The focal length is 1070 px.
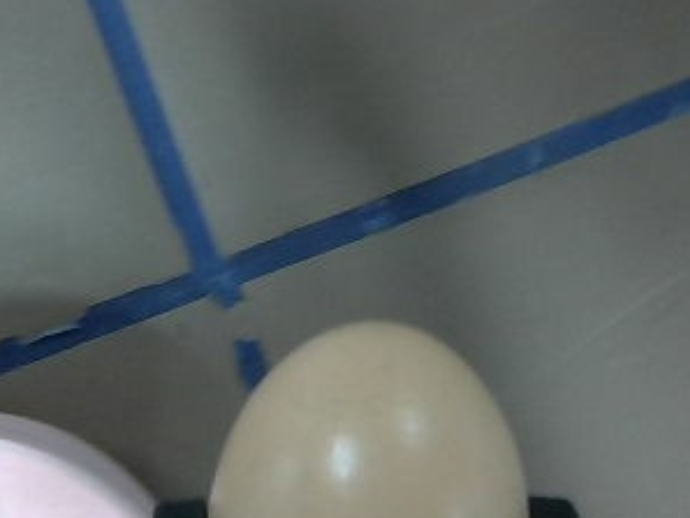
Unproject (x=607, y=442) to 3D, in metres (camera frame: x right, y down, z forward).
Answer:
(0.084, 0.059, 0.357)

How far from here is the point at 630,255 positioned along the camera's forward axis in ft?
1.122

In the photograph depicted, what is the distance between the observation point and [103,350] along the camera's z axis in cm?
33.0

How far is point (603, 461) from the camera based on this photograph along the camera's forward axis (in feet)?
1.174

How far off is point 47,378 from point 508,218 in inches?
5.96

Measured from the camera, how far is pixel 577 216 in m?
0.338

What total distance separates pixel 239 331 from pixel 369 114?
0.078 metres

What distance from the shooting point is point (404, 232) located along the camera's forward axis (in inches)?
13.18

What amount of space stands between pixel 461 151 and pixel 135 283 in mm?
109

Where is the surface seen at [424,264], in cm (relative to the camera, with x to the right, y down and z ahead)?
(2.5, 0.2, 33.7)

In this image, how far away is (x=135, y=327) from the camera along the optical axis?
330 millimetres

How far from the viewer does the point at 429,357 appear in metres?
0.168

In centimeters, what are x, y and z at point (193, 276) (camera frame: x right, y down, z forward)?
(-4.7, 0.5, 32.9)

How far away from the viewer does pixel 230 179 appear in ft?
1.070

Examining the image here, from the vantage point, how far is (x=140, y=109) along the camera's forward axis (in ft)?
1.033

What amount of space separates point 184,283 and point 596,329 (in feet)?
0.430

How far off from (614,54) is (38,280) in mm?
189
